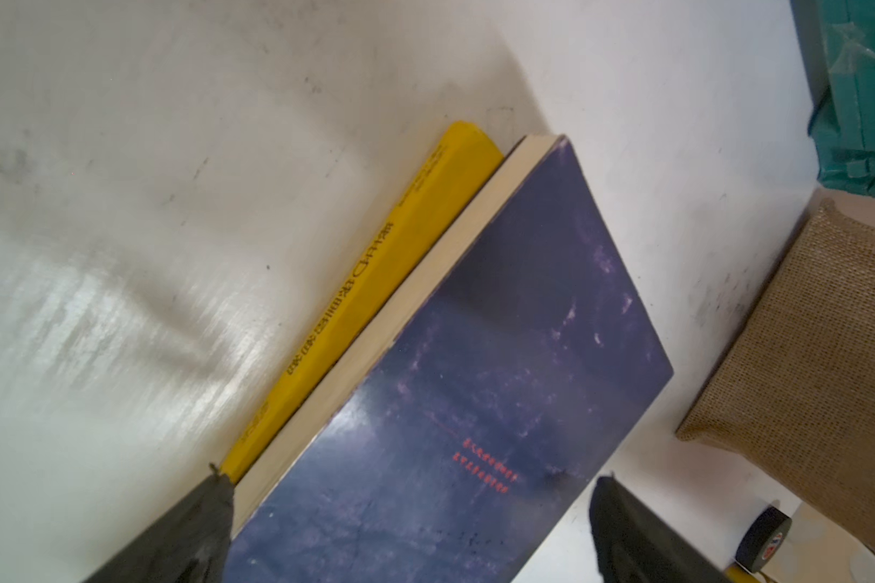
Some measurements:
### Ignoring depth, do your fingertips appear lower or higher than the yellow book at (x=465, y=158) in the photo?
The fingertips are lower in the photo.

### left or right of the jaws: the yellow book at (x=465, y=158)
Right!

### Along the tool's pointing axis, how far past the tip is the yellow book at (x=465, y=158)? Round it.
I'd say 6 centimetres.

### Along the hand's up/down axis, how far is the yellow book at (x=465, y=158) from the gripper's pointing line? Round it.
7 centimetres up.

